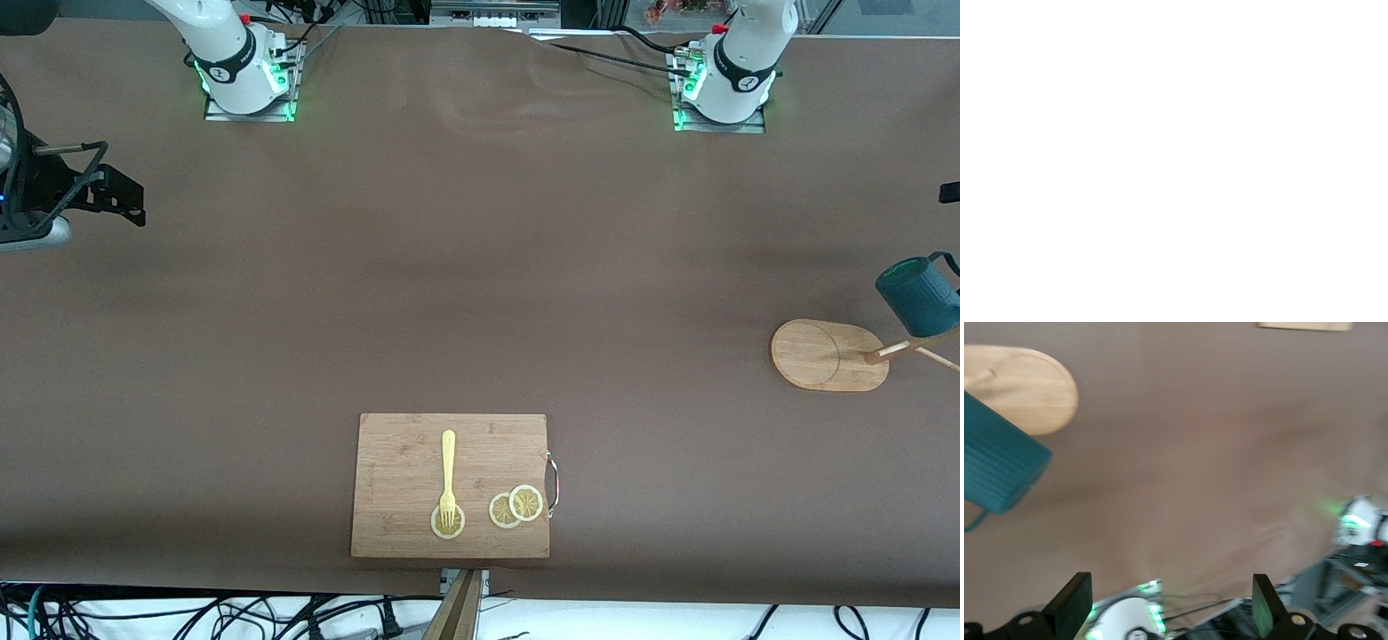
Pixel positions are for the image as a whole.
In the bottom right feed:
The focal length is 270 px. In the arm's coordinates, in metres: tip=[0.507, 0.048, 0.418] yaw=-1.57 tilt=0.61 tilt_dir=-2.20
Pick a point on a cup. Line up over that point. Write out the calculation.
Cup: pixel (999, 469)
Going straight down, the gripper lands at: (1072, 426)
Gap right in the picture ≈ -0.090 m
Gap up in the picture ≈ 0.034 m (as if seen from straight overhead; perspective puts the point's pixel below the landing spot)
Picture right, in the arm's axes = (cos(yaw), sin(yaw)) = (cos(-1.57), sin(-1.57)) = (0.001, -1.000)
Picture up, in the arm's axes = (-sin(yaw), cos(yaw)) = (1.000, 0.001)
Move = gap right × picture right + gap up × picture up = -0.090 × (0.001, -1.000) + 0.034 × (1.000, 0.001) = (0.034, 0.090) m
New position = tip + move = (0.507, 0.048) + (0.034, 0.090) = (0.541, 0.138) m
Distance to move = √(0.034² + 0.090²) = 0.096 m
Lined up before moving (within 0.02 m)? 0.096 ≥ 0.02, so no
